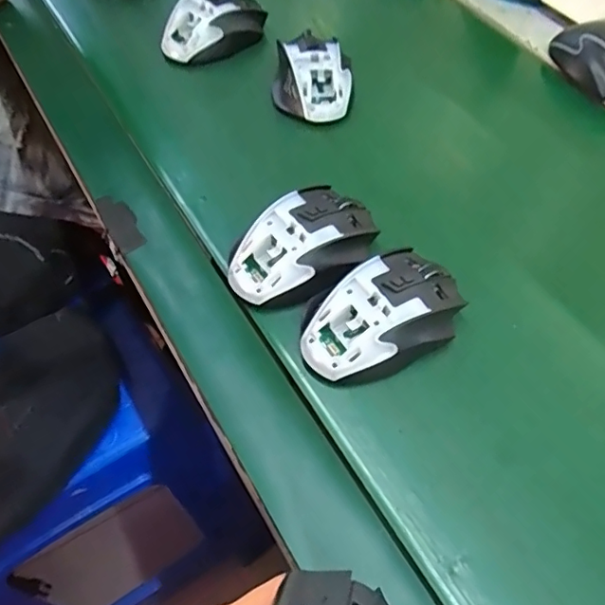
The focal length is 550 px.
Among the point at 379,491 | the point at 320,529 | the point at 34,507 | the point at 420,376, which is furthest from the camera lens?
the point at 34,507

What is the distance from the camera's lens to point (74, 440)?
1.647 ft

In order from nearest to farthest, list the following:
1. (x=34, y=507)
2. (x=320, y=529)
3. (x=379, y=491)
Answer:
(x=320, y=529)
(x=379, y=491)
(x=34, y=507)

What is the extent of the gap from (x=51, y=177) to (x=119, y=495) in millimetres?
437

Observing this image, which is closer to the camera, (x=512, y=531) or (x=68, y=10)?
(x=512, y=531)

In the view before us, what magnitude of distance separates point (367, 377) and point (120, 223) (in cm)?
21.9

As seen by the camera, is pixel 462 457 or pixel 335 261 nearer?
pixel 462 457

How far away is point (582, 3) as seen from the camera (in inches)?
21.96

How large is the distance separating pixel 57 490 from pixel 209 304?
257 millimetres

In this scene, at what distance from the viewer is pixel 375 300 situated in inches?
13.73

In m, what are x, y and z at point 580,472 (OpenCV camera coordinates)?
(0.163, 0.099, 0.321)

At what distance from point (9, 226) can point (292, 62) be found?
342mm

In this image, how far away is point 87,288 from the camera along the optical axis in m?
0.608

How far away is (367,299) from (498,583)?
174mm

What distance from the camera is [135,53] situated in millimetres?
566

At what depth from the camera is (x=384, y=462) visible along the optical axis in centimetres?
32.6

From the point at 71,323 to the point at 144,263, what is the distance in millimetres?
223

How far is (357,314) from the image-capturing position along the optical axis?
34.9 centimetres

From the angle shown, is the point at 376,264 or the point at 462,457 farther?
the point at 376,264

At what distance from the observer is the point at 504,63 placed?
0.703 m

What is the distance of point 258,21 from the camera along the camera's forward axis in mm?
568

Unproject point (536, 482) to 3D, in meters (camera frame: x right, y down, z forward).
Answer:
(0.135, 0.104, 0.318)

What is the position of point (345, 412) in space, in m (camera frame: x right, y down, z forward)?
(0.027, 0.069, 0.344)
